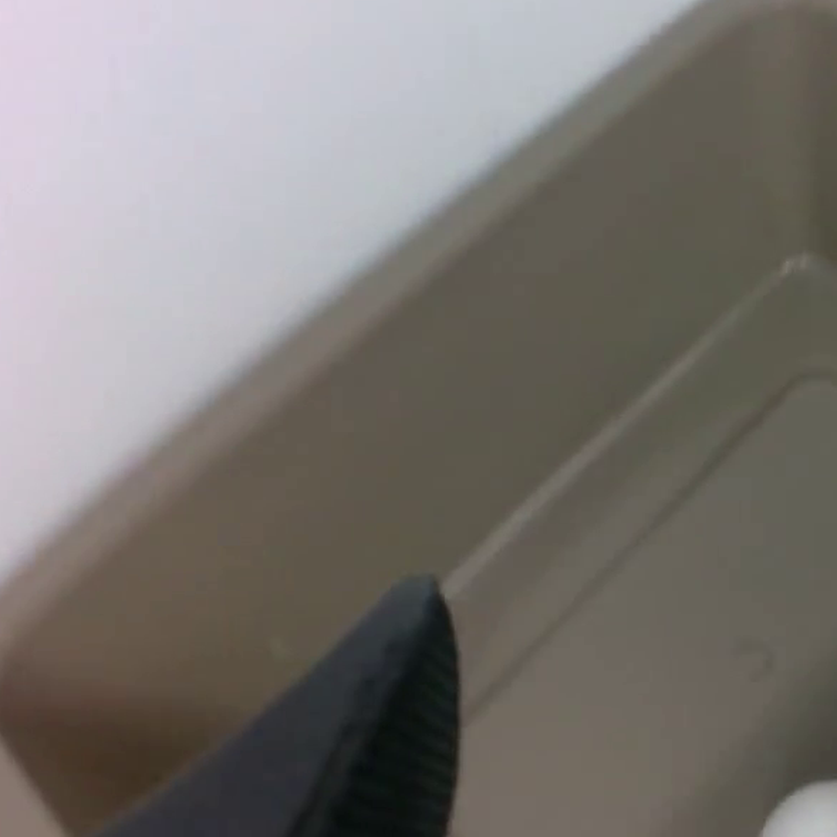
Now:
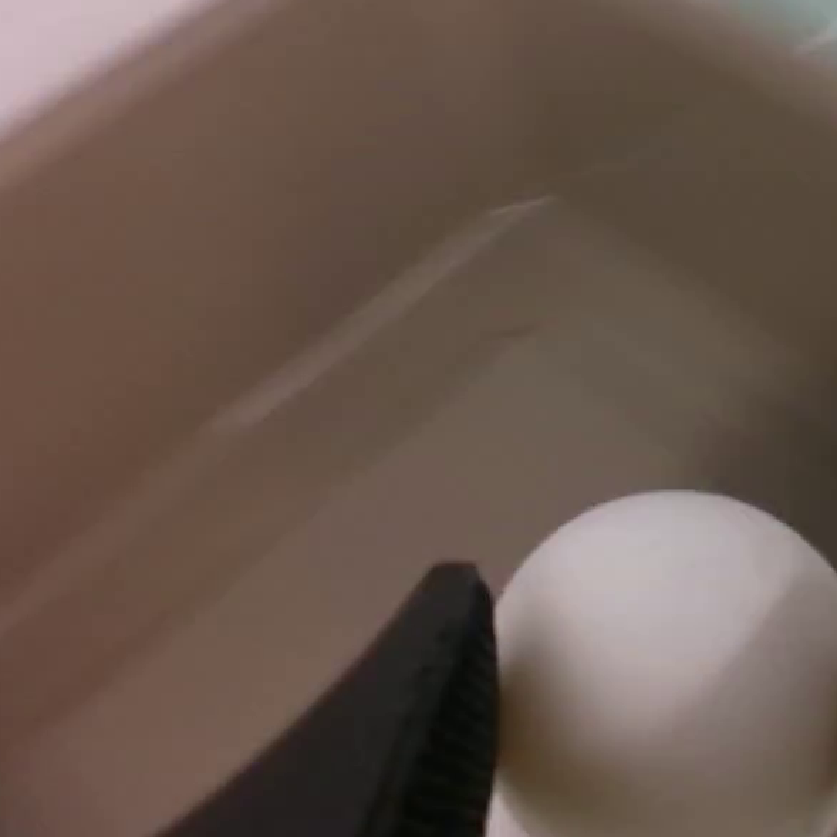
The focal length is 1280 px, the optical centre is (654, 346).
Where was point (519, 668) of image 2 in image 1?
moved
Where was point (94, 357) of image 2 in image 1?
[561, 372]
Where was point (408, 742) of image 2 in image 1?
on the gripper
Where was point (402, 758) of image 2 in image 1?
on the gripper
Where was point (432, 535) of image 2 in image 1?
out of view
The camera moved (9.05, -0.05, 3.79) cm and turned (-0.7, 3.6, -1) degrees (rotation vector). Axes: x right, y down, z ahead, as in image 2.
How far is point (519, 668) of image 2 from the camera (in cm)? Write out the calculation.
In image 1: it moved, so can't triangulate
Depth ≈ 12.1 cm
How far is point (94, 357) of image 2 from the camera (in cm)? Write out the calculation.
In image 1: (561, 372)
Lens distortion: small
With the camera's turn undone = (561, 372) rotated by (0.7, -3.6, 1) degrees = (479, 354)
Shift in x = 479 - 94 = 385 px
Pixels from centre = 479 - 654 = -175 px
Depth = (focal length · move right - pixels from centre · move ahead) / shift = (1280 · 9.05 - (-175) · 3.79) / 385 = (11584 - (-663.25)) / 385 = 12247.25 / 385 = 31.8 cm
